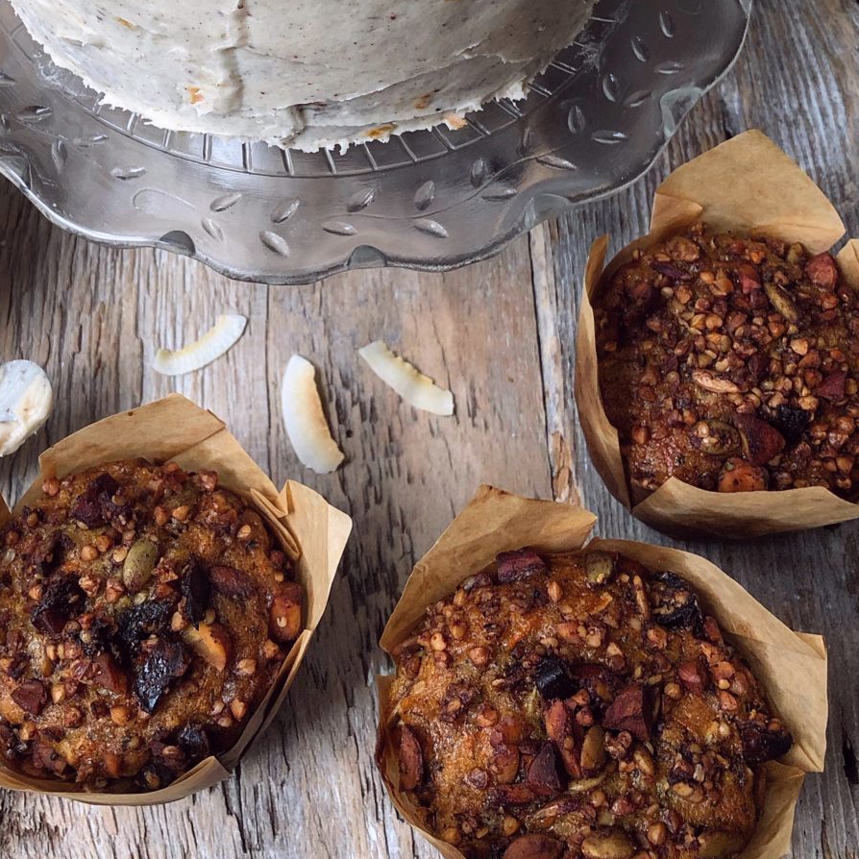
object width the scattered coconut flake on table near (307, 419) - 1 centimeter
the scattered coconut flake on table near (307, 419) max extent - 3 centimeters
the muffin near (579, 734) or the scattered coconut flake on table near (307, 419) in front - the muffin
